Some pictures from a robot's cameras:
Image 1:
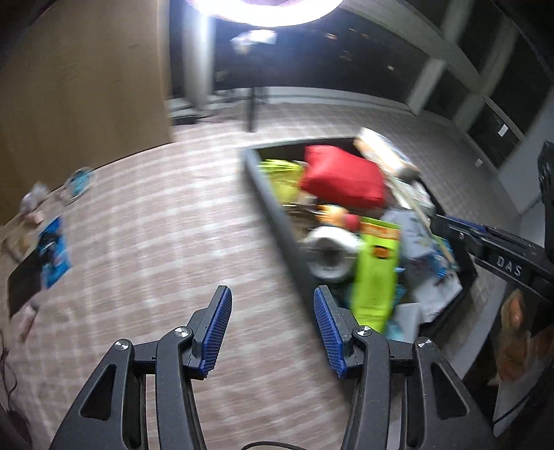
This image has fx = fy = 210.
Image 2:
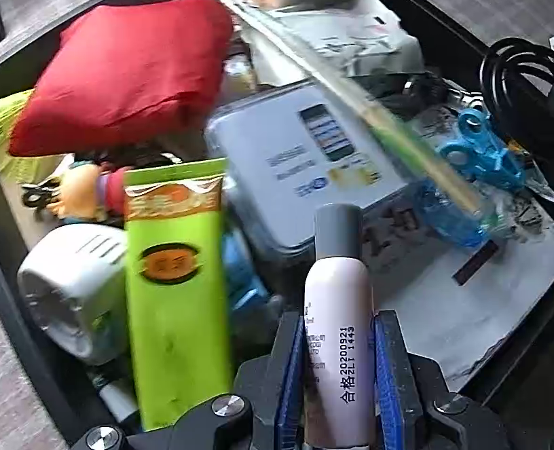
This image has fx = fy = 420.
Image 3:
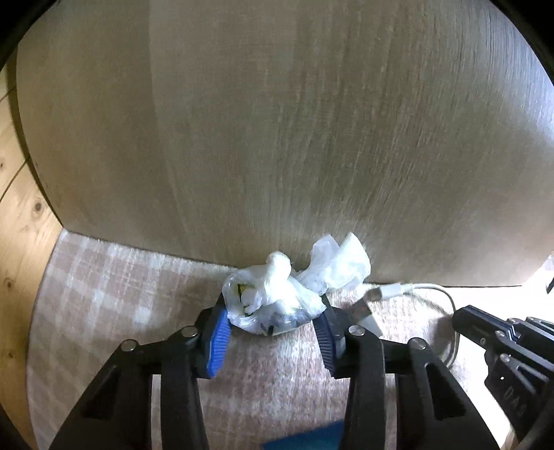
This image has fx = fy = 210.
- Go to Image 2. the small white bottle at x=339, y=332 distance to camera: 10.5 cm
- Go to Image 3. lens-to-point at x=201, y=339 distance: 7.3 cm
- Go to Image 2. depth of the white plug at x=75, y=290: 15.1 cm
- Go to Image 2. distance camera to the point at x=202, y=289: 14.9 cm
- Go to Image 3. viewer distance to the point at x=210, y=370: 6.3 cm
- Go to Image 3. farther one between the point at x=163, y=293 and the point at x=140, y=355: the point at x=163, y=293
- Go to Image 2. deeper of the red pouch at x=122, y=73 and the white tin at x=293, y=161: the red pouch
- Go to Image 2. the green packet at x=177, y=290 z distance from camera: 15.0 cm
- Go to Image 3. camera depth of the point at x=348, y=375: 6.3 cm
